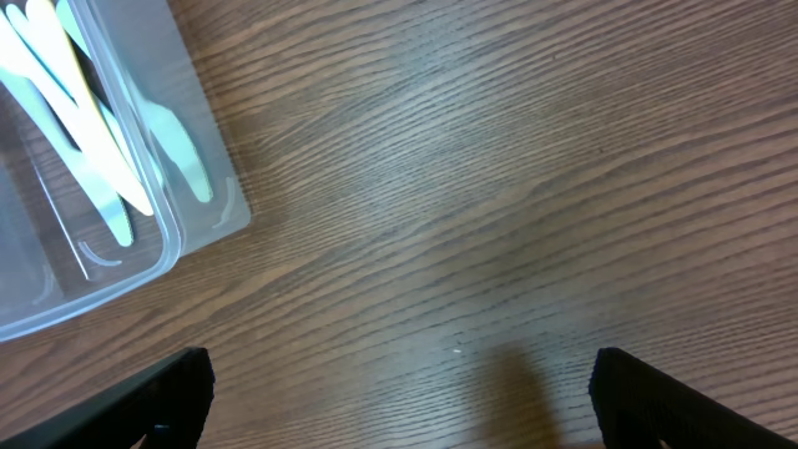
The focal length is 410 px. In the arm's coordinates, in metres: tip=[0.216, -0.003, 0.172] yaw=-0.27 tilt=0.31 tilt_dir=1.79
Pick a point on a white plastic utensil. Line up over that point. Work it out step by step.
White plastic utensil: at (79, 114)
Where the gripper would land: (437, 231)
Gap right in the image ≈ -0.263 m
Gap up in the image ≈ 0.082 m
Image right, in the arm's axes = (cos(yaw), sin(yaw)) = (cos(-0.27), sin(-0.27)) = (0.964, -0.267)
Image up, in the arm's axes = (-sin(yaw), cos(yaw)) = (0.267, 0.964)
Move = gap right × image right + gap up × image up = -0.263 × (0.964, -0.267) + 0.082 × (0.267, 0.964) = (-0.232, 0.149) m
Target = tip + move = (0.216, -0.003) + (-0.232, 0.149) = (-0.016, 0.146) m
Distance to move = √((-0.232)² + 0.149²) = 0.276 m
Lined up already (within 0.02 m)? 0.276 ≥ 0.02, so no
